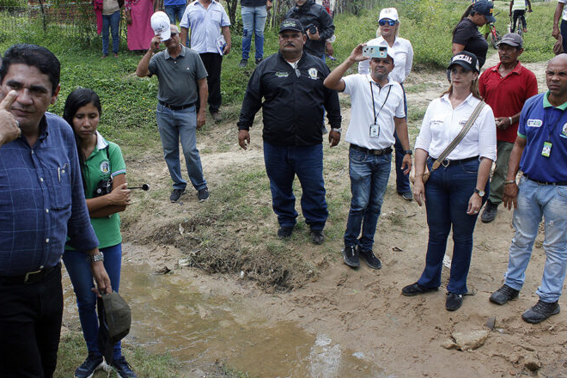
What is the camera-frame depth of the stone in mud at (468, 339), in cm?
422.3
